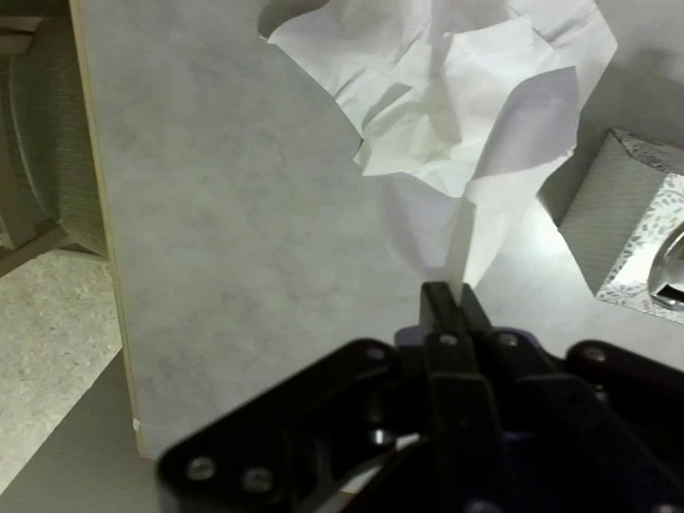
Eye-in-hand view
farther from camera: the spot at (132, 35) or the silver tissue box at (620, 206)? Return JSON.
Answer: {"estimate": "spot at (132, 35)"}
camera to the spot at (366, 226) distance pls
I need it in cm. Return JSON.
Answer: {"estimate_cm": 56.9}
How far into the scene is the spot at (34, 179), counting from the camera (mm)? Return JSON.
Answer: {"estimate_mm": 983}
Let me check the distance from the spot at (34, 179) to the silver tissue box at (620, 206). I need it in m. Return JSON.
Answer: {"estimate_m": 0.979}
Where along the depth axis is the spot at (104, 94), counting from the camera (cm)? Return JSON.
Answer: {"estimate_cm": 55.4}
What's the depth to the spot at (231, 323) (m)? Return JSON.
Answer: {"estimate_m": 0.662}
